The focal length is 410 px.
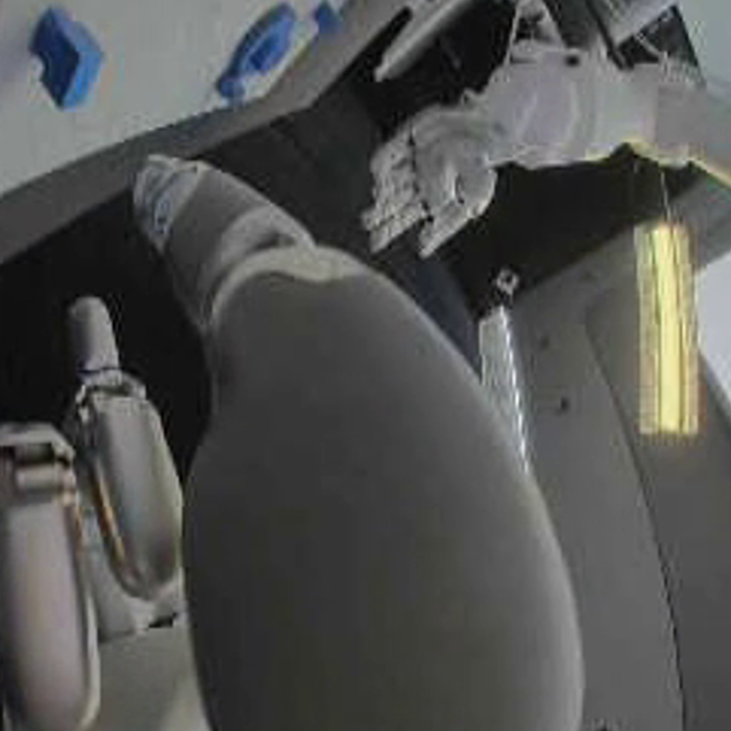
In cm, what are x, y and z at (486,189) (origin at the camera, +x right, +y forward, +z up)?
(13.8, 44.0, 14.8)

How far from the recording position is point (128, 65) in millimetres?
166

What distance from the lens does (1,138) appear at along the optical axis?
0.115m

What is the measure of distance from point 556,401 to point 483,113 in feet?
7.354

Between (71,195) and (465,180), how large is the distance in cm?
38.7

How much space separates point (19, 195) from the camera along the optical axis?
17.4 centimetres

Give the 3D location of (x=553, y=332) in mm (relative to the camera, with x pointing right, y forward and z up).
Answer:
(1265, 2720, 176)

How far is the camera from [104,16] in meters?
0.120

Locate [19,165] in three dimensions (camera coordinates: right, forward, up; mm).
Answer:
(-159, 141, 84)

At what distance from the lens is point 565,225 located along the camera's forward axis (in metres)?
2.818

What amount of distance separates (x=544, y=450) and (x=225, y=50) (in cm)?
235.3

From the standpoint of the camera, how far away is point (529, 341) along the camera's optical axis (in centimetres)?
284.1

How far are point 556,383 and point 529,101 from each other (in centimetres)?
231.0

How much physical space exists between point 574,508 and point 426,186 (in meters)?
1.923

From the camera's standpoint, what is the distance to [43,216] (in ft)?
0.730

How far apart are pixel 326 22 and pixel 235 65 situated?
0.122 metres

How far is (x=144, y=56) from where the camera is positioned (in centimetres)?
17.2

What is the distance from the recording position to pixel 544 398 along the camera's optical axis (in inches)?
97.25
